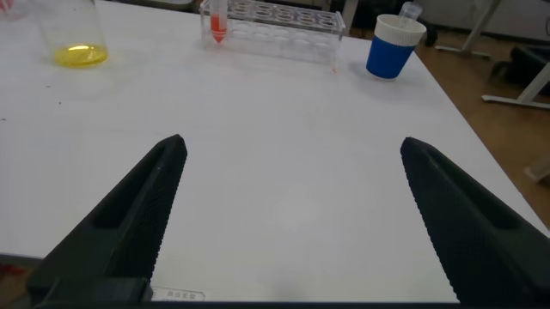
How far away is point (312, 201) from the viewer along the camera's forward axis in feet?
0.936

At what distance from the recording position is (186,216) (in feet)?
0.835

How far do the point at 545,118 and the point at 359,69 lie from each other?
2.327m

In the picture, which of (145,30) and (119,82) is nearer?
(119,82)

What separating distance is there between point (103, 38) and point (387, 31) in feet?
1.434

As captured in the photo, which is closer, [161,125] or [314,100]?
[161,125]

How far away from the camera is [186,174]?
0.948ft

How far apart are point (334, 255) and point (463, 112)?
6.959 feet

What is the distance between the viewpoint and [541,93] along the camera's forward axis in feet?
7.567

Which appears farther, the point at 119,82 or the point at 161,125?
the point at 119,82

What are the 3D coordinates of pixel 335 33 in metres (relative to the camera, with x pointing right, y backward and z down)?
(0.108, -0.478, -0.214)

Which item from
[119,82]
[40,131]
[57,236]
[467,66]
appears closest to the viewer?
[57,236]

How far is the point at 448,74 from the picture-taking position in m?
2.341

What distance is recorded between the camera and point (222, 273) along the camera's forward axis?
0.730ft

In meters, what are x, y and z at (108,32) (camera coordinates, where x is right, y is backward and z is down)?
(-0.299, -0.504, -0.228)

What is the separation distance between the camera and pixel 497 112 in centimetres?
196.4

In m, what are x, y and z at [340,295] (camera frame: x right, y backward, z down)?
(0.054, -0.221, 0.110)

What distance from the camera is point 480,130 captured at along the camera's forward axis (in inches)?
69.29

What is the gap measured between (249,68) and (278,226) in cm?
30.3

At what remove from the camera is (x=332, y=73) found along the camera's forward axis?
493mm

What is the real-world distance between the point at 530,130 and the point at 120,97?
7.924 ft

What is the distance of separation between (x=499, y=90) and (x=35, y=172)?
289.8 cm

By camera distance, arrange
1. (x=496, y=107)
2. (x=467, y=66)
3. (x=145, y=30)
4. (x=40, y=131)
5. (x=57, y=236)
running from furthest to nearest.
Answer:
(x=467, y=66)
(x=496, y=107)
(x=145, y=30)
(x=40, y=131)
(x=57, y=236)
